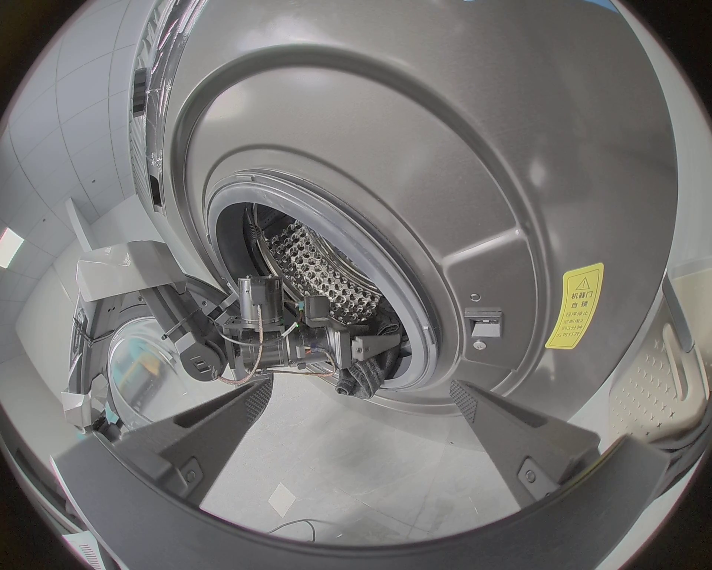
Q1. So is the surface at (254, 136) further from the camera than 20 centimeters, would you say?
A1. no

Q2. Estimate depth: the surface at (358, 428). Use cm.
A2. Approximately 50.7 centimeters.

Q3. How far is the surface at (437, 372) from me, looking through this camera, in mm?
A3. Looks like 160 millimeters.

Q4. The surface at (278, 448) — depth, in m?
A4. Around 0.536 meters.

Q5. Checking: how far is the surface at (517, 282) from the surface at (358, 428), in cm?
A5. I get 62.3 centimeters.

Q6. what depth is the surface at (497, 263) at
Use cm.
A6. The camera is 7.3 centimeters from the surface at (497, 263).

